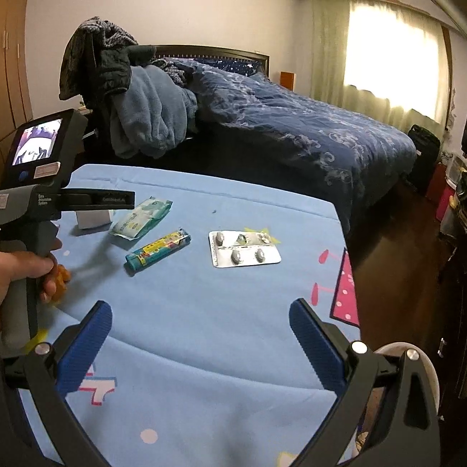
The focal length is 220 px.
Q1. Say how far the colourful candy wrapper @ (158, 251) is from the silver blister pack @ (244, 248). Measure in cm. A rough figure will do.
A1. 10 centimeters

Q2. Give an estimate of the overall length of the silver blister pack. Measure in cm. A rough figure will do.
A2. 8 centimeters

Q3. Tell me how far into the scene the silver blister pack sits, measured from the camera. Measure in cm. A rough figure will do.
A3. 26 centimeters

